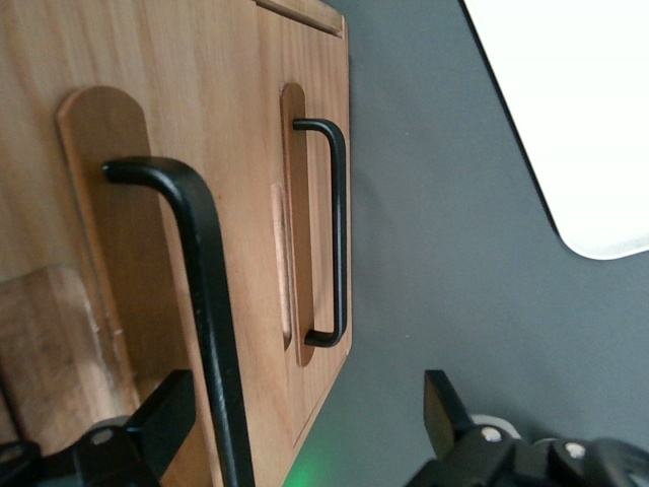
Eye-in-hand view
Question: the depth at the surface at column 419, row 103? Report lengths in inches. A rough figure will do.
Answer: 14 in

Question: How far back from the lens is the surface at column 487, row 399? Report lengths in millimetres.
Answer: 423 mm

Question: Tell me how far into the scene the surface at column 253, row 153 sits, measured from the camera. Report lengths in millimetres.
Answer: 208 mm

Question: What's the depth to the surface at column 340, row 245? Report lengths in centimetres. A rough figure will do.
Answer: 27 cm

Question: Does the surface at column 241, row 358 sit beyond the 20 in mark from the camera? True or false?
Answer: false

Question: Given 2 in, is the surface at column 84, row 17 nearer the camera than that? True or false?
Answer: false

